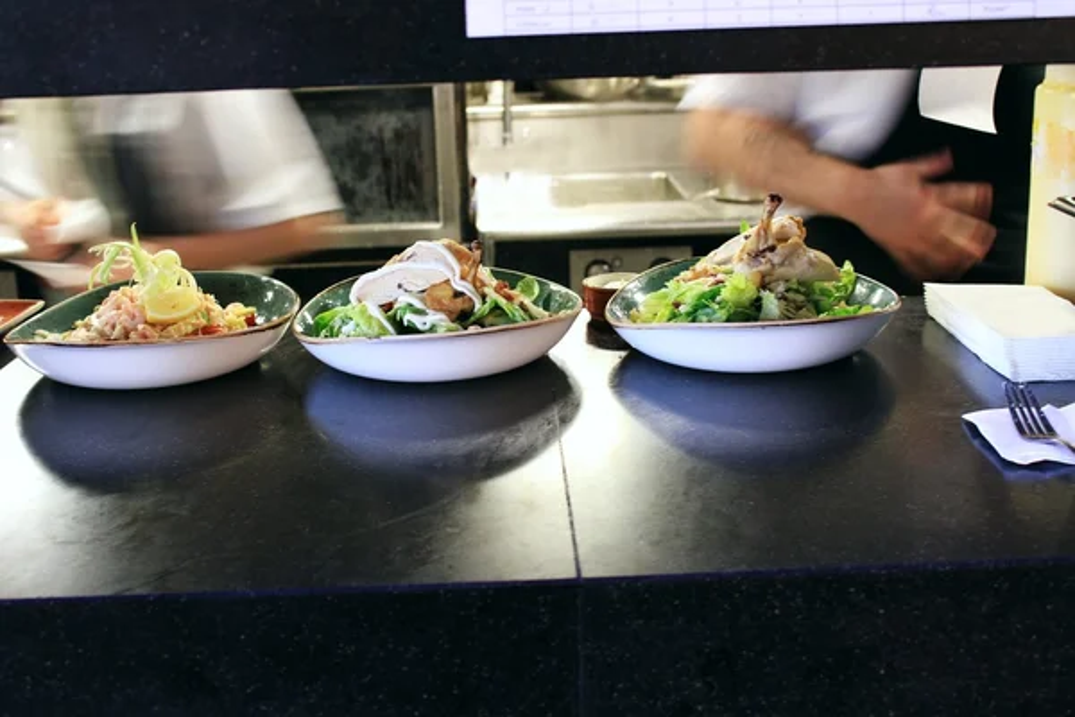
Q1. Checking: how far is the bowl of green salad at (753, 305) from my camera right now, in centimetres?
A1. The camera is 159.3 cm from the bowl of green salad at (753, 305).

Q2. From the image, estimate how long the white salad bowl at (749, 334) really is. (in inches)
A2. 9.0 in, roughly.

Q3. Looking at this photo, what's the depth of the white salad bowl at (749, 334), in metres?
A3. That's 1.549 m.

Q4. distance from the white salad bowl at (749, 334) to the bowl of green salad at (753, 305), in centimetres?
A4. Around 5.1 cm.

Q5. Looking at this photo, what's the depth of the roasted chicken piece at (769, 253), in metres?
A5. Looks like 1.609 m.

